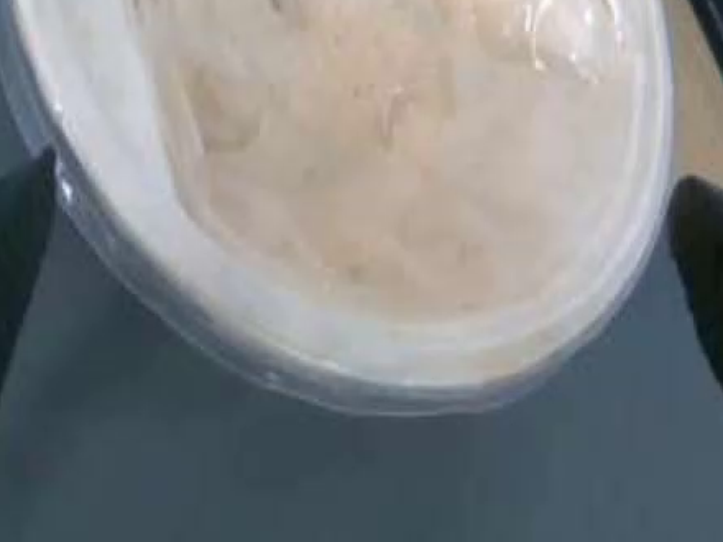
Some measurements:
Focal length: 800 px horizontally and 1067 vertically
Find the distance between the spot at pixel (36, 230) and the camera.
~11.7 centimeters
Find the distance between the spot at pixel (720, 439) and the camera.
~36.4 centimeters
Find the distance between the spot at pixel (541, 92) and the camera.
~25.4 centimeters
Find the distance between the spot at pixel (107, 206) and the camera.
~13.6 centimeters
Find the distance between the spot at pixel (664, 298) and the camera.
~36.0 centimeters
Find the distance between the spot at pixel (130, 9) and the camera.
~15.3 centimeters
